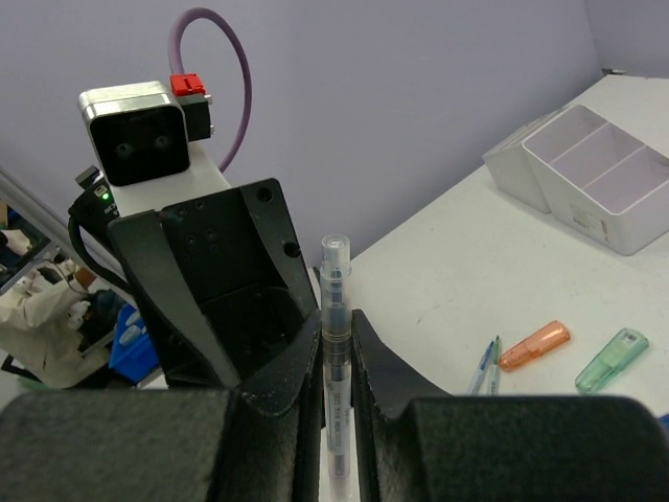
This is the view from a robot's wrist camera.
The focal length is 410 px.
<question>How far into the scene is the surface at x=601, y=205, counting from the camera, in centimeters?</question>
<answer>roughly 49.4 cm</answer>
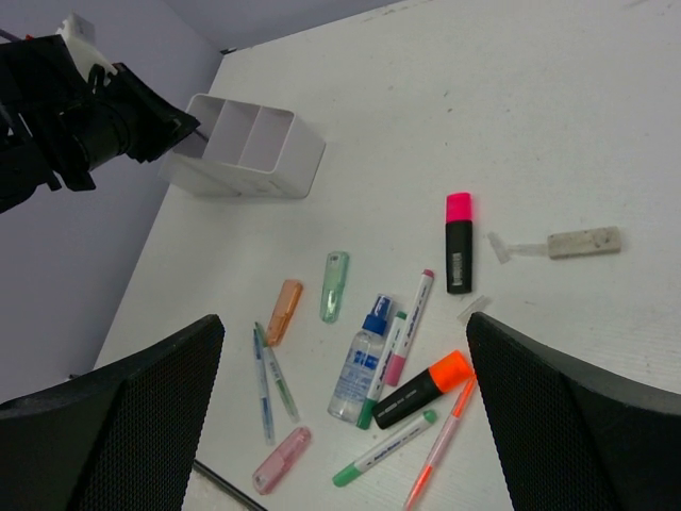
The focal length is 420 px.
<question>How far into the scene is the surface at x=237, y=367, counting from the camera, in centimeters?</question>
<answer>roughly 54.2 cm</answer>
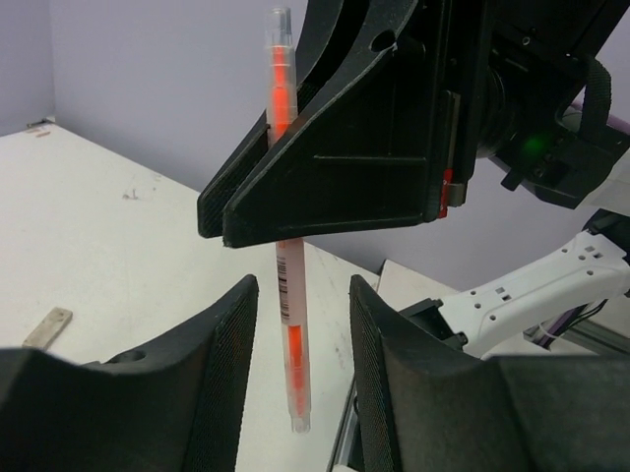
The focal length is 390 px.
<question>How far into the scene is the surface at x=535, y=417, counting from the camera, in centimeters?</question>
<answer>roughly 3.1 cm</answer>
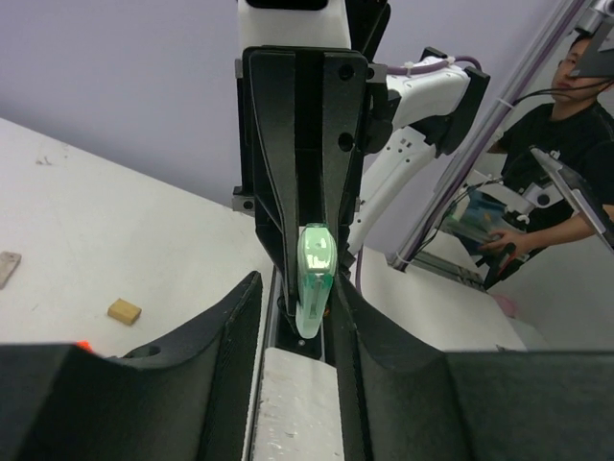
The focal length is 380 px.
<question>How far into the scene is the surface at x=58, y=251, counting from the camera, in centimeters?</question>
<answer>roughly 50.6 cm</answer>
